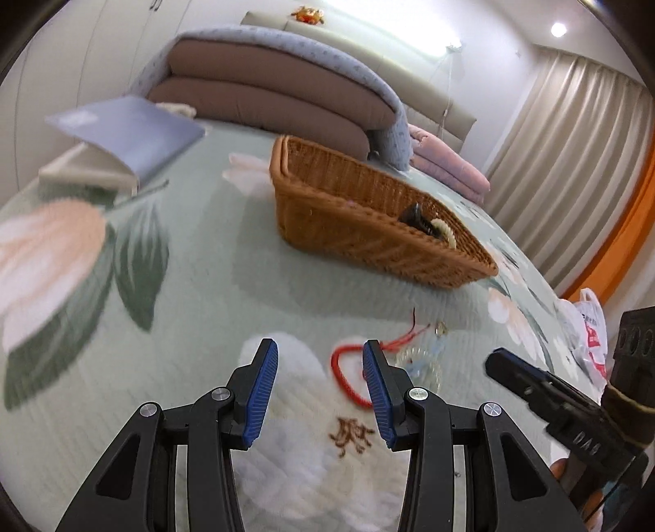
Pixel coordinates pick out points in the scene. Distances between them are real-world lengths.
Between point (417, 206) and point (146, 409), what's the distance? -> ~30.1cm.
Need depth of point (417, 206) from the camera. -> ~27.3cm.
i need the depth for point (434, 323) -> ~23.4cm.
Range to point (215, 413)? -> ~6.7cm.
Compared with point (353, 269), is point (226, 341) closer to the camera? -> Yes.
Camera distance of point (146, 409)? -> ~6.2cm.
